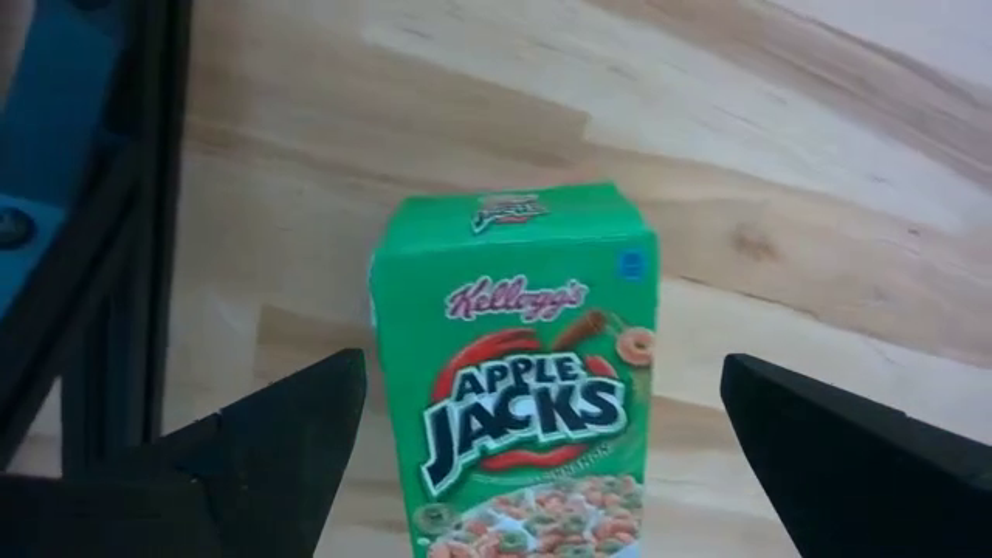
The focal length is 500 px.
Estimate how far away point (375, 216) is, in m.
0.160
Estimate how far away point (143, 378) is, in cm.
16.3
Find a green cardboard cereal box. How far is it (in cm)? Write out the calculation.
Pixel: (515, 279)
Edge pixels: (385, 371), (650, 371)
Size in pixels = 650 − 385 = 265 px
True size ≈ 7.2 cm
Depth = focal length × true size ÷ size in pixels = 500 × 7.2 ÷ 265 = 13.6 cm
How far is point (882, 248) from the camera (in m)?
0.172
